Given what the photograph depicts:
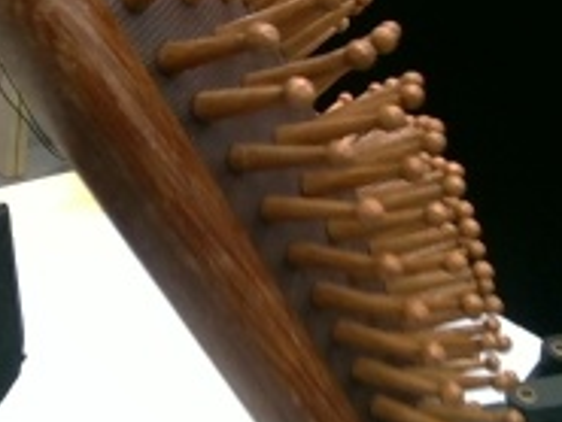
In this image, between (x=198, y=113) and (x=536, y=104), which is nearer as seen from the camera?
(x=198, y=113)

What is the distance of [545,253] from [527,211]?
8.3cm

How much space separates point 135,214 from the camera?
2.37 inches

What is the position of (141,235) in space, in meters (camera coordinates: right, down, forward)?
(-0.013, 0.002, 0.061)

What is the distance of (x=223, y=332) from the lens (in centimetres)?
6.6

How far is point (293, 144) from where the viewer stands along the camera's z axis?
0.07m

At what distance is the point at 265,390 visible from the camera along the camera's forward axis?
0.239 ft

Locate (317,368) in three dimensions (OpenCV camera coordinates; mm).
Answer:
(4, 17, 72)

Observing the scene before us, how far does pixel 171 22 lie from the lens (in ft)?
0.22

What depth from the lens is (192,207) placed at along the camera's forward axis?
2.41 inches

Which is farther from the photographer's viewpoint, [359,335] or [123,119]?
[359,335]

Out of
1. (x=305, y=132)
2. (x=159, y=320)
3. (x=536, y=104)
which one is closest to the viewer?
(x=305, y=132)

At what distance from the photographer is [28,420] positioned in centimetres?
31.6

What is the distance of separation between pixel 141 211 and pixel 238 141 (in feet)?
0.05

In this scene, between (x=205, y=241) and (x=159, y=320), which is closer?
(x=205, y=241)

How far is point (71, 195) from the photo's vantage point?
536 millimetres

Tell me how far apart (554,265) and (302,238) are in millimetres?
1238

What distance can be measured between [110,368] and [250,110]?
31.9cm

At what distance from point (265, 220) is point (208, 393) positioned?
0.31 meters

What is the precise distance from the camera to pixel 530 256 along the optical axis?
4.072 ft

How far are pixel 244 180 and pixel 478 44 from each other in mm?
1222

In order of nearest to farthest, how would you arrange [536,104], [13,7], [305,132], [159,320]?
[13,7] < [305,132] < [159,320] < [536,104]

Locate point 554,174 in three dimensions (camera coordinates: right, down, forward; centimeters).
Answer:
(47.4, -6.4, 116.2)
